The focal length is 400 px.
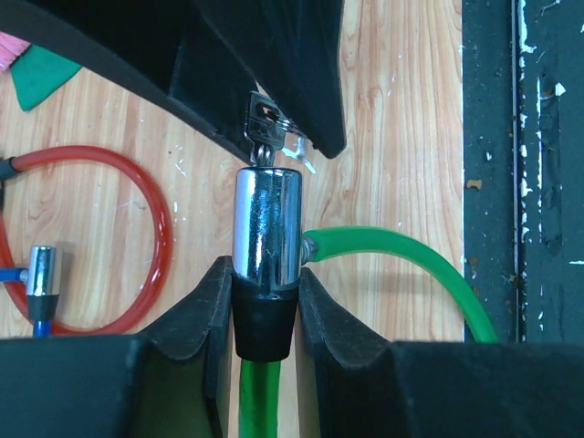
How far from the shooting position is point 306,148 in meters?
0.289

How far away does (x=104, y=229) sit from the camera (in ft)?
1.091

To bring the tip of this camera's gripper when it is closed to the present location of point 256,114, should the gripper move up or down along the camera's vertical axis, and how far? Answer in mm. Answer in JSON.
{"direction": "up", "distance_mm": 53}

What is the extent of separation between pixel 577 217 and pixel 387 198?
10.7 cm

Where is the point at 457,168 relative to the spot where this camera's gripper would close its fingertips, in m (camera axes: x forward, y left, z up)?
(0.107, -0.113, 0.052)

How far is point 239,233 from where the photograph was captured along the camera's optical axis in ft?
0.388

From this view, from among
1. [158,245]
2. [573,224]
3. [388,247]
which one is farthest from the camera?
[158,245]

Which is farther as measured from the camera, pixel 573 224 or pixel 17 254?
pixel 17 254

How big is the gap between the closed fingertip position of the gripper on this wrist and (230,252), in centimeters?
15.0

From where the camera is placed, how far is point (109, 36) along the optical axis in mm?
85

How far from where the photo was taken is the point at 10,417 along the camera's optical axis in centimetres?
2.9

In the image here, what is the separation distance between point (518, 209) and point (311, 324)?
0.206 meters

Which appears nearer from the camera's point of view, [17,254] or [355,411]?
[355,411]

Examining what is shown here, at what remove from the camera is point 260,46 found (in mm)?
84

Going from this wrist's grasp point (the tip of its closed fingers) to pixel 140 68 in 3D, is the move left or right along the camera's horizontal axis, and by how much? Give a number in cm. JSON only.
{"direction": "left", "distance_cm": 2.8}

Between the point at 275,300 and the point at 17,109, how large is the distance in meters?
0.414

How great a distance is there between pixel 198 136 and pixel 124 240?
0.107 m

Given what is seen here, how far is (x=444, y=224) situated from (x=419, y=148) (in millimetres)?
53

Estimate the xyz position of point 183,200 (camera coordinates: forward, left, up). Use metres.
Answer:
(0.313, 0.087, 0.015)

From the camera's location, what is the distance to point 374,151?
27.4 centimetres

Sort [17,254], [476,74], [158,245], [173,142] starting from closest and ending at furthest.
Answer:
[476,74] → [158,245] → [173,142] → [17,254]

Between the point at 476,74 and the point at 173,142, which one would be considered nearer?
the point at 476,74

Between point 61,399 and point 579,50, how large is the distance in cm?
31.2

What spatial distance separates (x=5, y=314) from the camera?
351 millimetres

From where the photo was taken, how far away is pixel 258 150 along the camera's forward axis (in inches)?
4.94

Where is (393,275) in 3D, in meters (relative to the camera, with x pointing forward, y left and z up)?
(0.257, -0.065, -0.036)

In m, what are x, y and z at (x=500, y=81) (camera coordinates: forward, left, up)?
(0.262, -0.135, 0.089)
